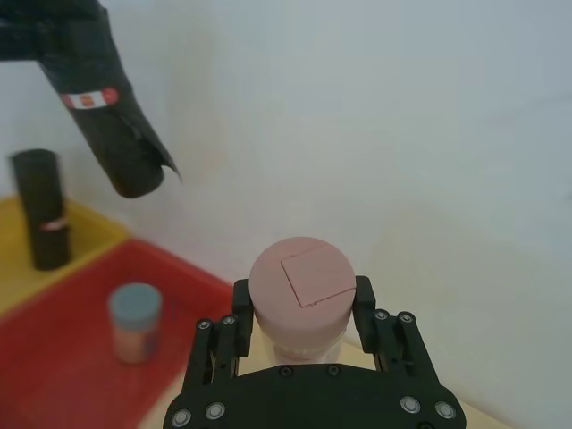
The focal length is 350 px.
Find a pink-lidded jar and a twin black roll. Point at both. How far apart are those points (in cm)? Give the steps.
Pink-lidded jar: pixel (302, 279), depth: about 16.2 cm
Twin black roll: pixel (37, 174), depth: about 39.2 cm
Gap across the image: about 29.9 cm
Depth gap = 39.2 - 16.2 = 23.0 cm
Distance = sqrt(gap across the image^2 + depth gap^2) = sqrt(29.9^2 + 23.0^2) = 37.7 cm
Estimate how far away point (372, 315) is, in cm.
15.3
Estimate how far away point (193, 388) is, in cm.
12.0
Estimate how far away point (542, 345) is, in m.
0.308
